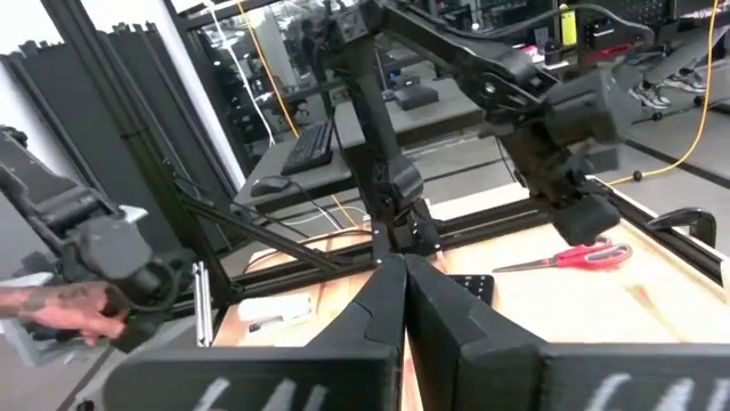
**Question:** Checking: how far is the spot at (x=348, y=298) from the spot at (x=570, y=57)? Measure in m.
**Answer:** About 2.050m apart.

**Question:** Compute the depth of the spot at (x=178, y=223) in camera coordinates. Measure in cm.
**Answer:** Roughly 61.4cm.

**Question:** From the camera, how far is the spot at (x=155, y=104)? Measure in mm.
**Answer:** It's 2695mm away.

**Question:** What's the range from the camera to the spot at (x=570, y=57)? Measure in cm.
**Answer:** Close to 201.6cm.

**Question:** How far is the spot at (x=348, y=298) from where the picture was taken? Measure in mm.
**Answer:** 614mm or so.

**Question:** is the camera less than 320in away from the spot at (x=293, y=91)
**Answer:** yep

